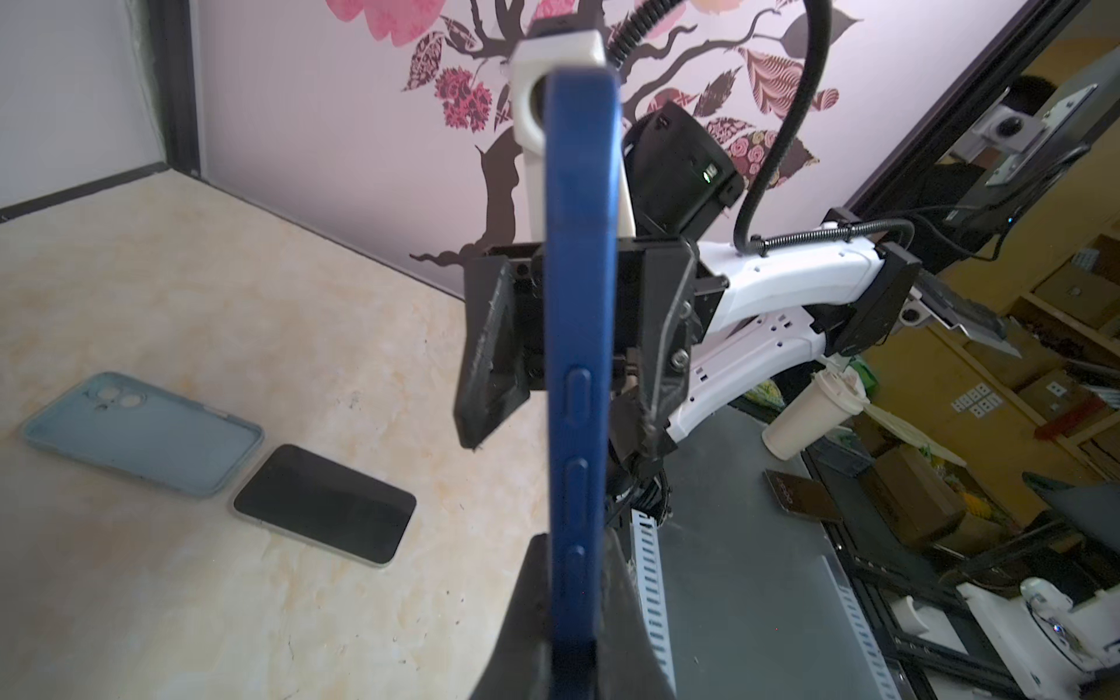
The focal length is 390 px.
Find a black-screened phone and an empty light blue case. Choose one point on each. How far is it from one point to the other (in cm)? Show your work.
Black-screened phone: pixel (323, 504), depth ≈ 37.8 cm
Empty light blue case: pixel (141, 430), depth ≈ 35.7 cm
Gap in the image plane ≈ 17.0 cm
Depth gap = 37.8 - 35.7 = 2.1 cm
Distance = √(gap in the image plane² + depth gap²) = √(17.0² + 2.1²) = 17.1 cm
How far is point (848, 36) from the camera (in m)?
0.534
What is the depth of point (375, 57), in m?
0.580
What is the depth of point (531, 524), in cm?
47.0
